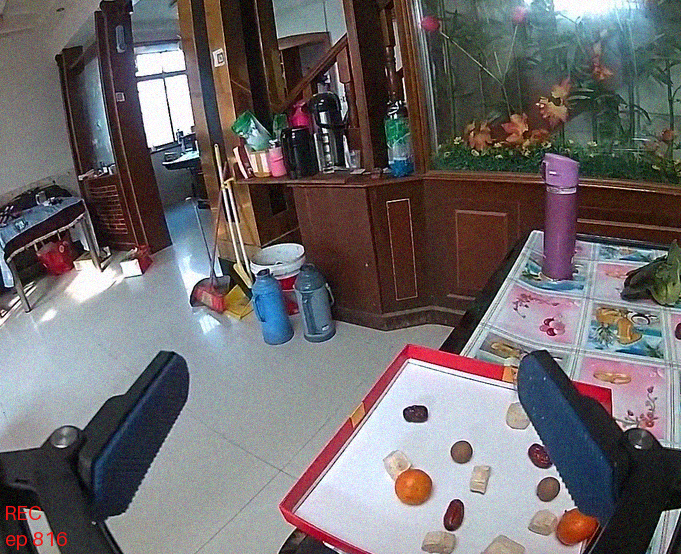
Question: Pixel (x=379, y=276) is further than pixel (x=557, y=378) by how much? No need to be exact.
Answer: About 5 feet.

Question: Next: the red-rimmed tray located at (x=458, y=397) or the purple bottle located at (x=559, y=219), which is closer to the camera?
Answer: The red-rimmed tray, it seems.

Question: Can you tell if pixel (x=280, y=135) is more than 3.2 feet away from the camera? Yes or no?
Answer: yes

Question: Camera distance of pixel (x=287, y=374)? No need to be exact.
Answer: The depth is 5 feet.

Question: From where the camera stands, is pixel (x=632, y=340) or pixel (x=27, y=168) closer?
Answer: The nearer one is pixel (x=632, y=340).

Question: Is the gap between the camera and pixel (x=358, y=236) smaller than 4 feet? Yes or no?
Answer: no

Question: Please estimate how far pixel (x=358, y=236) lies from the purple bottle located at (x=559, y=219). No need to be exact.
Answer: Approximately 4 feet.

